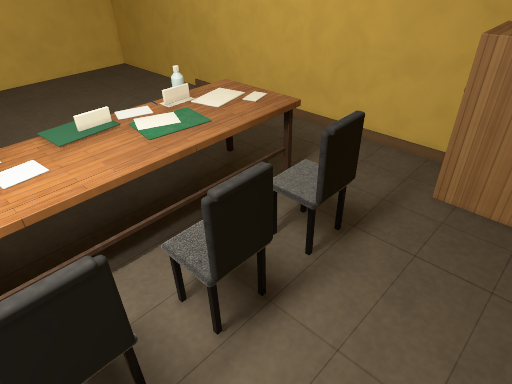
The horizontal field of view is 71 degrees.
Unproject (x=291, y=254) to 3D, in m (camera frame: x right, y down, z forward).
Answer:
(0.259, 0.456, 2.603)

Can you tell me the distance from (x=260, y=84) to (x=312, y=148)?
4.997ft

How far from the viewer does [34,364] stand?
3.841ft

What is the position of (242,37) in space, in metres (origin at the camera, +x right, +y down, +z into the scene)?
(-0.183, -2.098, 4.845)

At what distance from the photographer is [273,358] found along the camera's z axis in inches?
76.36

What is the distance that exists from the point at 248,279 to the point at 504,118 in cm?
211.9

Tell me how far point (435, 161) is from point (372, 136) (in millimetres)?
726

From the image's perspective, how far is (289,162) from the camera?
3.420 meters

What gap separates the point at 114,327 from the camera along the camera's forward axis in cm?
136.9

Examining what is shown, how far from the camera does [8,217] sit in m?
1.792

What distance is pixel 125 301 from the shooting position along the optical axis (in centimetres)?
228.5

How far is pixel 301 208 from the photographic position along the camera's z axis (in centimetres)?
300.2

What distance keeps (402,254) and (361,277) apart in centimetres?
40.6

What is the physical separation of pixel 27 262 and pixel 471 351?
9.636 ft

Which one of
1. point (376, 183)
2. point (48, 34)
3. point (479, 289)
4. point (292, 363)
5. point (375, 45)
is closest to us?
point (292, 363)

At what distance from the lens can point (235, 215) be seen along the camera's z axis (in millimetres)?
1663

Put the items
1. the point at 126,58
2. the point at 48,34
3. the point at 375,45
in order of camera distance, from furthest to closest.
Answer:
1. the point at 126,58
2. the point at 48,34
3. the point at 375,45

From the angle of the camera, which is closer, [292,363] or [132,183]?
[292,363]

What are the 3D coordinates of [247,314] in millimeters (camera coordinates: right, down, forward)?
(-52, 748, 2180)

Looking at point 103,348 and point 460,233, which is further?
point 460,233

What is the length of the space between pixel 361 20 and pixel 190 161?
2.277 m

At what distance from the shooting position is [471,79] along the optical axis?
255.5cm

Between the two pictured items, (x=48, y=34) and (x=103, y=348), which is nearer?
(x=103, y=348)
